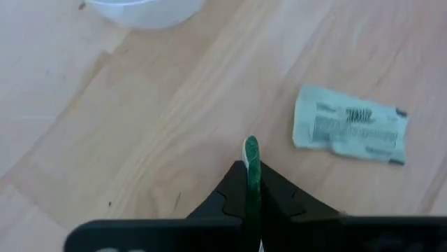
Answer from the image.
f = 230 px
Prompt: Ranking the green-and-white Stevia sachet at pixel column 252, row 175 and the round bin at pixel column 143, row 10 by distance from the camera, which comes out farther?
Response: The round bin.

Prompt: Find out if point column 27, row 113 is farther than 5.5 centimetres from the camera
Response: Yes.

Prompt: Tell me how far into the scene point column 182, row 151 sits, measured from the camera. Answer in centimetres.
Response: 12.5 centimetres.

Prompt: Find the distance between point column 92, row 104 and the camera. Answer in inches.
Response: 5.2 inches.

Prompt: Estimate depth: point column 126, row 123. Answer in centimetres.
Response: 12.8 centimetres.

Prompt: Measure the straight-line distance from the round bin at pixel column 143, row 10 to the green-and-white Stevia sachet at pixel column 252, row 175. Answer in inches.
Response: 4.3 inches.

